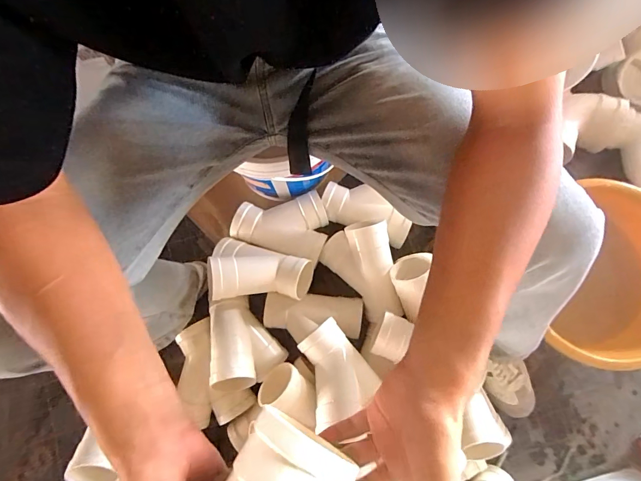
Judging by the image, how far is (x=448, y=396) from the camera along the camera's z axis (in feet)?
0.906

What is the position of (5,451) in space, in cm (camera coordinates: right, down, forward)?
(-65.9, 44.1, 79.5)

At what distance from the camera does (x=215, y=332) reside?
708 millimetres

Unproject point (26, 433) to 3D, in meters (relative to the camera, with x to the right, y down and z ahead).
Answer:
(-0.627, 0.410, 0.809)

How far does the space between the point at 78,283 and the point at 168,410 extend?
12.2 cm

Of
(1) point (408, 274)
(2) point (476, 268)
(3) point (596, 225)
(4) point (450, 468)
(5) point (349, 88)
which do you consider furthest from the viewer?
(1) point (408, 274)

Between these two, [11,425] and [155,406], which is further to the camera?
[11,425]

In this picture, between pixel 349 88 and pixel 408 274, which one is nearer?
pixel 349 88

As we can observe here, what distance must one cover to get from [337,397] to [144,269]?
0.360 metres

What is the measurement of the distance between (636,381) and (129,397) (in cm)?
96.1

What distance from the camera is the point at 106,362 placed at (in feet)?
0.949

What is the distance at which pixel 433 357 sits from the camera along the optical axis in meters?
0.295

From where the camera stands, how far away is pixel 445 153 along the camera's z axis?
0.374 m

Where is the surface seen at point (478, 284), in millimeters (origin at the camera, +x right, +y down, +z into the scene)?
(124, 34, 291)

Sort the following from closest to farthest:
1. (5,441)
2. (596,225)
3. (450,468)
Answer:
(450,468) → (596,225) → (5,441)

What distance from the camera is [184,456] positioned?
0.941ft

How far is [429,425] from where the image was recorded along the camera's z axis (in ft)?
0.894

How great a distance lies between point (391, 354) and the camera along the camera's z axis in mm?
651

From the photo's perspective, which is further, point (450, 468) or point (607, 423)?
point (607, 423)

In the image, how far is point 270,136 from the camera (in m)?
0.502

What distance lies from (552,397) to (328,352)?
524 mm

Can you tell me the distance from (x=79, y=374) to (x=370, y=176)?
0.344 meters

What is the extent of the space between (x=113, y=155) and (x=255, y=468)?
1.070 ft
